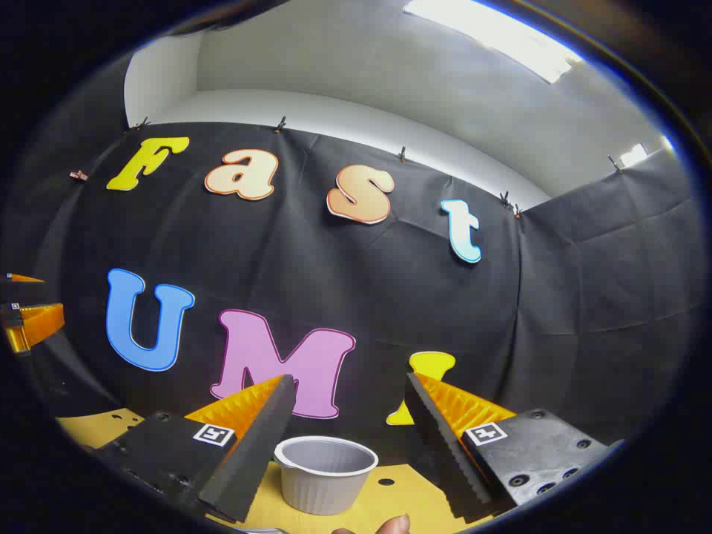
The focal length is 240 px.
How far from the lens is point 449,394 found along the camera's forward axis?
0.315 feet

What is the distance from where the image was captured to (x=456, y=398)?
0.091 meters

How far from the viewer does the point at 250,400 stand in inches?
3.52

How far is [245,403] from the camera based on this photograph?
8.5 cm

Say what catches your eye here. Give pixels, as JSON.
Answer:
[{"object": "creased black cloth wall", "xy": [575, 297]}]
